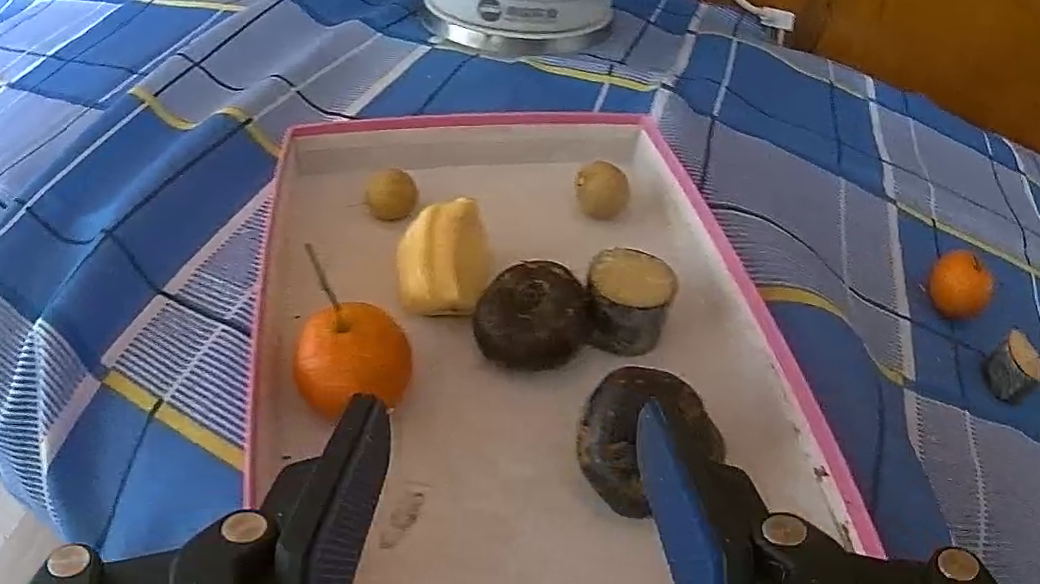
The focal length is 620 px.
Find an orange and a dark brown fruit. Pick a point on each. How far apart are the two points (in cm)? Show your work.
Orange: pixel (351, 351), depth ≈ 19.0 cm
Dark brown fruit: pixel (529, 324), depth ≈ 21.7 cm
Gap across the image ≈ 5.7 cm
Depth gap = 21.7 − 19.0 = 2.7 cm
Straight-line distance = √(gap across the image² + depth gap²) = √(5.7² + 2.7²) = 6.3 cm
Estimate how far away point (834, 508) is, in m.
0.175
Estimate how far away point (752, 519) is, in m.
0.078
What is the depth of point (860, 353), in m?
0.225
